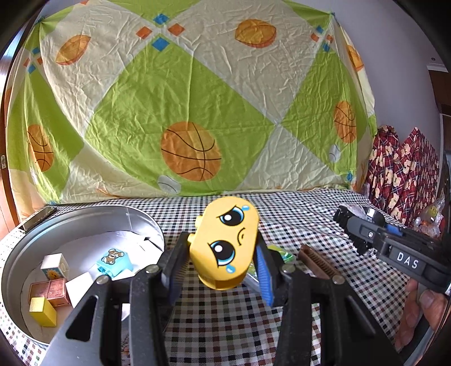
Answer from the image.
The distance from the camera to the yellow crying-face toy block is 0.101 m.
To fit around the yellow crying-face toy block, the fingers should spread 0.038 m.
Measured point to point, the yellow crying-face toy block at (x=223, y=243) and the brown comb at (x=321, y=268) are 0.186 m apart.
The camera is separated from the brown comb by 0.196 m.
